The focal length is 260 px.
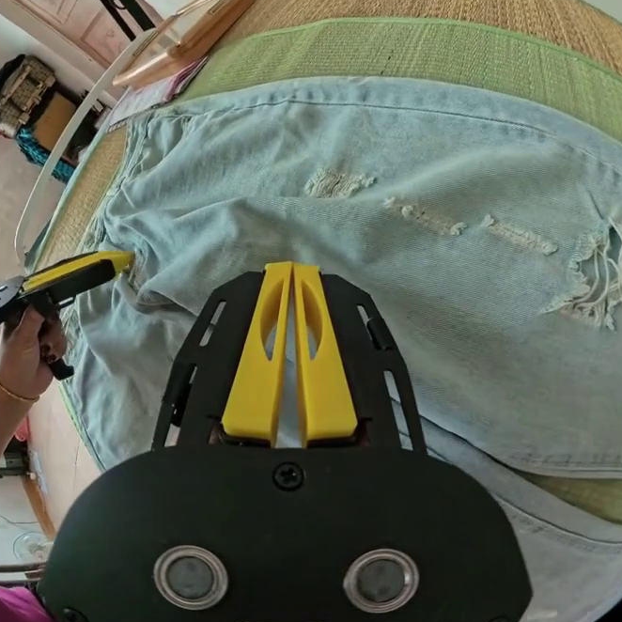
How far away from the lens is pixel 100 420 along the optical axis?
25.5cm

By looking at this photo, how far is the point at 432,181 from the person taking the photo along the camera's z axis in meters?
0.166

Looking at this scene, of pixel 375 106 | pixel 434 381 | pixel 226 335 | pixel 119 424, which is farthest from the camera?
pixel 119 424

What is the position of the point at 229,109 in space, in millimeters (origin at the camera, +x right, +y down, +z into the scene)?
(-98, -245, 252)

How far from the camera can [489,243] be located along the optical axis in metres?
0.153

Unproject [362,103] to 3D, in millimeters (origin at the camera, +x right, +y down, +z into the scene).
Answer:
(52, -189, 194)

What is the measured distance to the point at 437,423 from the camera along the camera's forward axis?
145mm

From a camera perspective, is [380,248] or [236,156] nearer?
[380,248]

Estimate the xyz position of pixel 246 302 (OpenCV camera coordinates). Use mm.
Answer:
(-23, -3, 93)

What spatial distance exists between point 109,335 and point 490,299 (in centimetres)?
38.1

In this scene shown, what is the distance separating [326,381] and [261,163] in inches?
9.08

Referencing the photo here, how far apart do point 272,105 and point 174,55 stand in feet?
1.062

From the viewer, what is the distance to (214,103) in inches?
10.45

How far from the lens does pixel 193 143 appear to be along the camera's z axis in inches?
9.55

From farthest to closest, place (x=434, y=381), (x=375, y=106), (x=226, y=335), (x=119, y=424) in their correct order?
(x=119, y=424), (x=375, y=106), (x=434, y=381), (x=226, y=335)

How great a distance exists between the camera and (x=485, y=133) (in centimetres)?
15.4

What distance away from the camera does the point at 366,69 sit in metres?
0.204

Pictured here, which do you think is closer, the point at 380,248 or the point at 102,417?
the point at 380,248

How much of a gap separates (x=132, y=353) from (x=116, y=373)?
4.3cm

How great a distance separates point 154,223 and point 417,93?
292 mm

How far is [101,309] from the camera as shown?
0.939 feet

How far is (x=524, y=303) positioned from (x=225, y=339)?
0.176m
